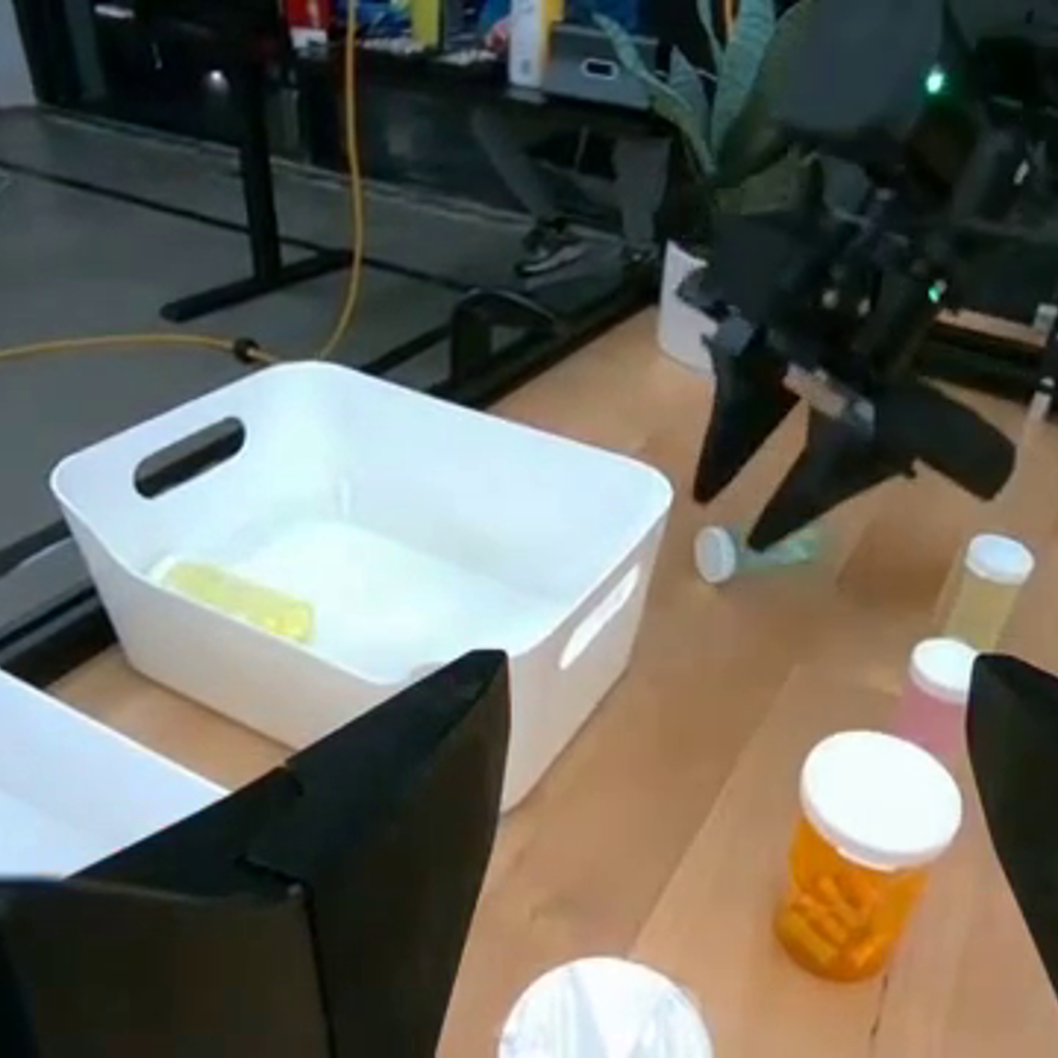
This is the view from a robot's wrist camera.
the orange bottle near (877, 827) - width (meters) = 0.037
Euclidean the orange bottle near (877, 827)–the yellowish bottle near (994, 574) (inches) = 6.3
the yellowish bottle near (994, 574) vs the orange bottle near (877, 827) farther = yellowish bottle
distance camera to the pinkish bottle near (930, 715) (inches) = 12.7
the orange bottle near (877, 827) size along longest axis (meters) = 0.075
